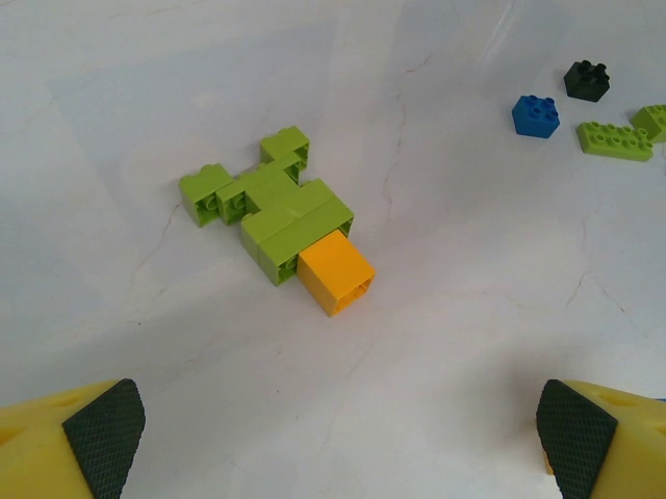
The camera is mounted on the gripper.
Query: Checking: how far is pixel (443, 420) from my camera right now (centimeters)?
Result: 24.5 cm
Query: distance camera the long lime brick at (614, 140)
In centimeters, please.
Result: 37.2 cm
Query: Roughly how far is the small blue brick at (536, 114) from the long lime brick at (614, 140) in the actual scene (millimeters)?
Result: 82 mm
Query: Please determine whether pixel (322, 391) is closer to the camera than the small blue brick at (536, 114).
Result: yep
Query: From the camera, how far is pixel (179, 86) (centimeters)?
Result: 34.7 cm
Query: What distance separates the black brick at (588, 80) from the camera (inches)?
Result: 15.7 in
